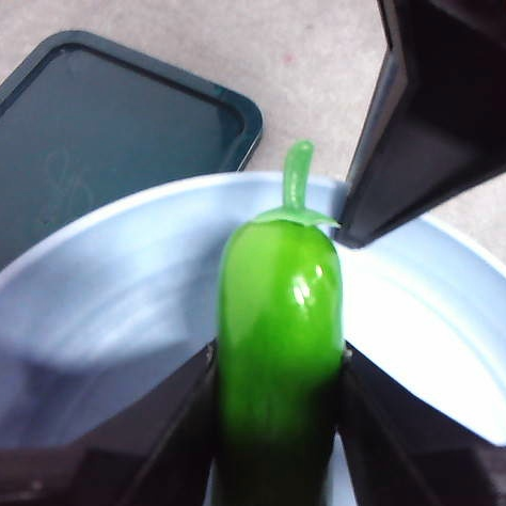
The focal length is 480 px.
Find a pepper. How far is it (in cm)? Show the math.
Pixel: (281, 341)
Endpoints: (219, 325), (341, 328)
Size in the image = sqrt((341 - 219)**2 + (328 - 325)**2) = 122 px
Physical size ~ 2.8 cm
Depth = focal length * physical size / size in the image = 480 * 2.8 / 122 = 11.0 cm
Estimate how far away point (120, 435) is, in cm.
8.3
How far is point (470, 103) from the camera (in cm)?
9.6
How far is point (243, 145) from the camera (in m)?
0.310
